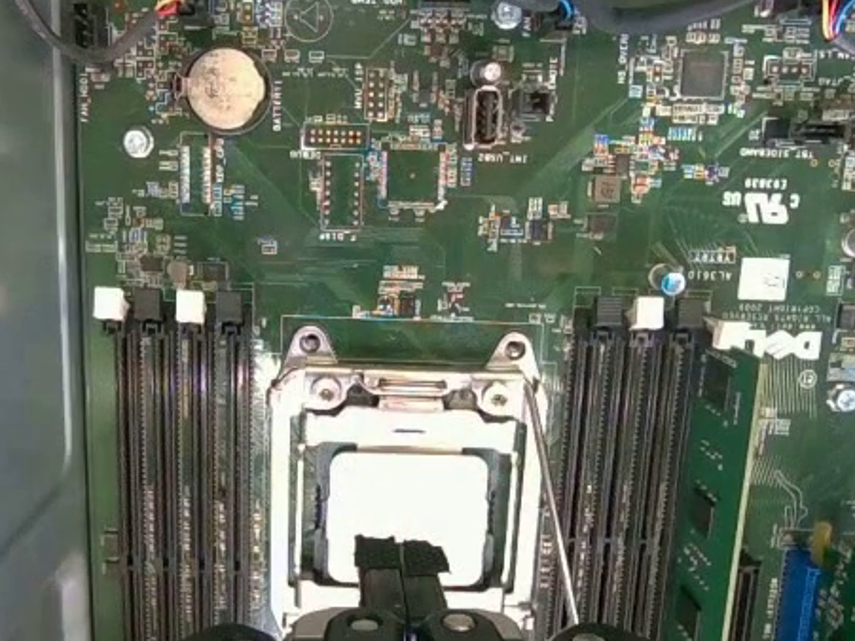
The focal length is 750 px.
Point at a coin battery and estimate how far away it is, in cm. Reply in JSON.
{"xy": [228, 90], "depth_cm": 19.0}
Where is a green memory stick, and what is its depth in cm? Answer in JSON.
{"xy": [719, 482], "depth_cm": 18.9}
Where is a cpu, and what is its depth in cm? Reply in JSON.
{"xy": [406, 507], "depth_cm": 20.6}
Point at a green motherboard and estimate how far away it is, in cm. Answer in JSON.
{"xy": [378, 198], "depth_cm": 20.1}
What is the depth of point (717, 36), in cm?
19.3
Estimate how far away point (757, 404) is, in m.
0.175
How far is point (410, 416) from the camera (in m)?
0.203
